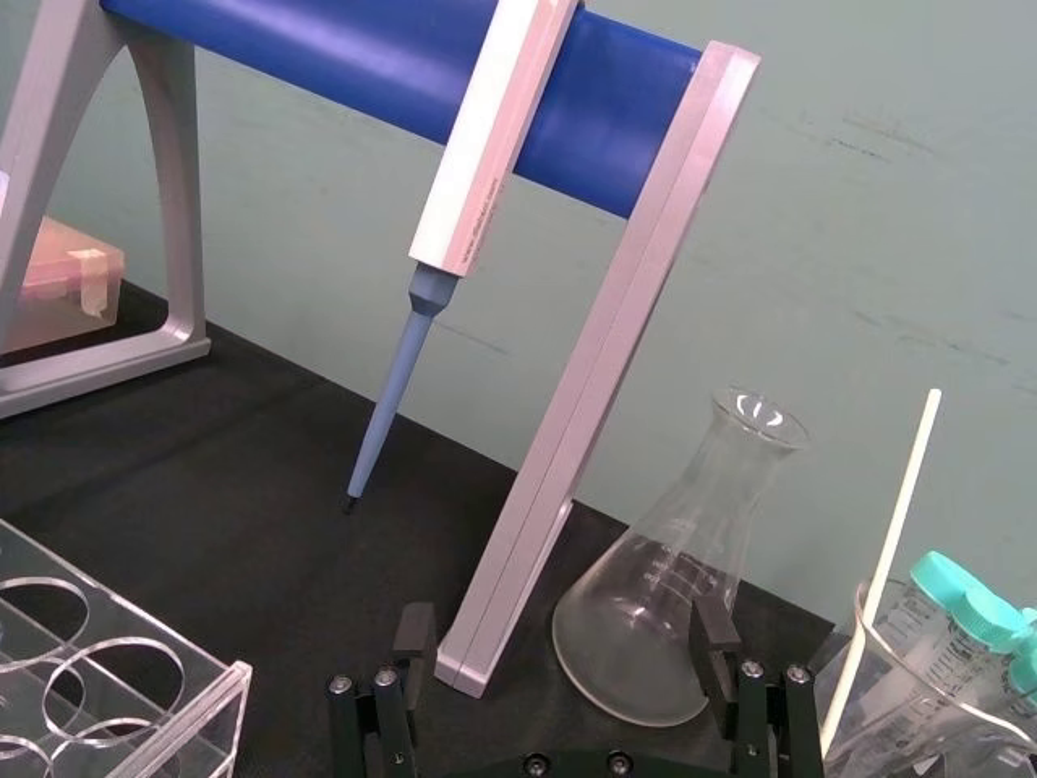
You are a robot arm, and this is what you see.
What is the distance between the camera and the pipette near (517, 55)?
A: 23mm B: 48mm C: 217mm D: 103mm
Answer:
C
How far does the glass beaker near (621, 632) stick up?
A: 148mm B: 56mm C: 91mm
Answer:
A
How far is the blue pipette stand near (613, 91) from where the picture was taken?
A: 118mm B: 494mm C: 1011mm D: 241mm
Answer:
D
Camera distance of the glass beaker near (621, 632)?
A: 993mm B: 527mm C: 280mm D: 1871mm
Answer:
C
